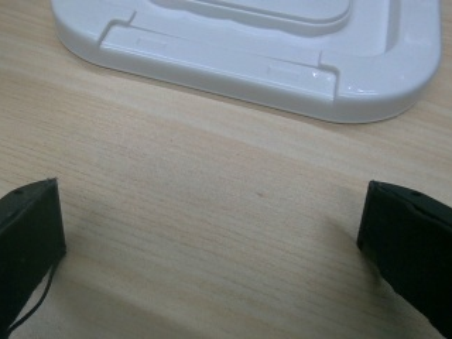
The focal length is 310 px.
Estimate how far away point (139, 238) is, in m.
0.097
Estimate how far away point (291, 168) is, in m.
0.109
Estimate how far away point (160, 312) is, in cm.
8.7
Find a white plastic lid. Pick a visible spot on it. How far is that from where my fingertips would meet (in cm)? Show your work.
Where the fingertips would meet: pixel (207, 187), depth ~ 11.2 cm
White plastic lid: pixel (332, 60), depth ~ 11.7 cm
Ahead = object depth - fingertip depth = 11.7 - 11.2 = 0.5 cm
Right of the fingertips ~ 4.8 cm
Down from the fingertips ~ -4.8 cm
Straight-line distance = sqrt(ahead**2 + right**2 + down**2) = sqrt(0.5**2 + 4.8**2 + (-4.8)**2) = 6.8 cm
